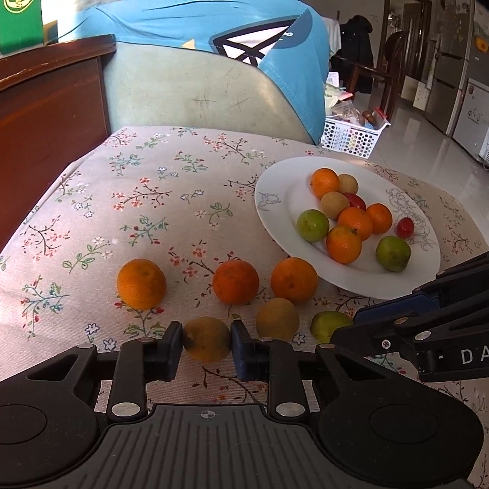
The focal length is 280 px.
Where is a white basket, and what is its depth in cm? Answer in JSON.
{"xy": [340, 136], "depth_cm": 109.1}
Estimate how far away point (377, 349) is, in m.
0.121
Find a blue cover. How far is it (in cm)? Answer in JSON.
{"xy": [282, 38], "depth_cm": 26.4}
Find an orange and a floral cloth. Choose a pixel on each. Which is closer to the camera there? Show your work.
Orange: pixel (140, 279), depth ~ 17.8 cm
Floral cloth: pixel (169, 196), depth ~ 27.9 cm
Compare the depths: 17.8 < 27.9
Answer: orange
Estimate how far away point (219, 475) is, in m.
0.039
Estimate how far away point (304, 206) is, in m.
0.265
